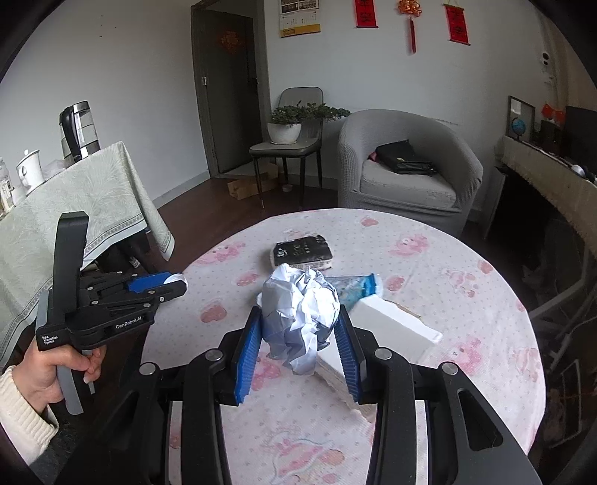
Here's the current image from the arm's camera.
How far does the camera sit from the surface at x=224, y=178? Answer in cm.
224
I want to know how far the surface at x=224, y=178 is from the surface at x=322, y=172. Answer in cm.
111
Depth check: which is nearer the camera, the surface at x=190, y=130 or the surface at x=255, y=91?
surface at x=190, y=130
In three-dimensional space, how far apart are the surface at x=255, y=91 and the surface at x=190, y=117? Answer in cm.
98
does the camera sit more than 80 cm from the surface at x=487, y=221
Yes
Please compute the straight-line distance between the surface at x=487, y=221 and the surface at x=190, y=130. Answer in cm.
265
